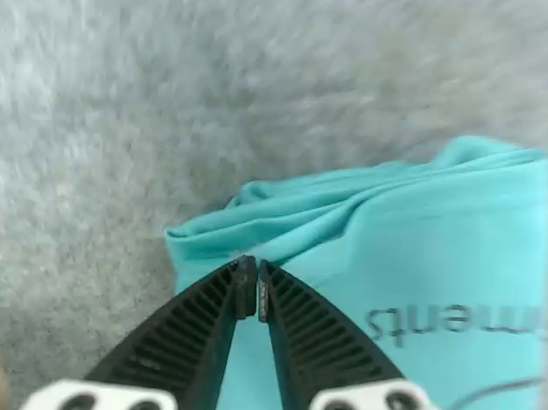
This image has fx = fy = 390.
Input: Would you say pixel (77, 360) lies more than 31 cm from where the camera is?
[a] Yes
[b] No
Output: b
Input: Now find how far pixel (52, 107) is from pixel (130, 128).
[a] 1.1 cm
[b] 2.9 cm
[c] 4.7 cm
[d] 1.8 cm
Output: b
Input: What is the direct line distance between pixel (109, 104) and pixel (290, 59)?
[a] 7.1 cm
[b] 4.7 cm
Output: a
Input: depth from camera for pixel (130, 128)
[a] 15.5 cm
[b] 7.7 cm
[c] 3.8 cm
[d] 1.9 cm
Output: a
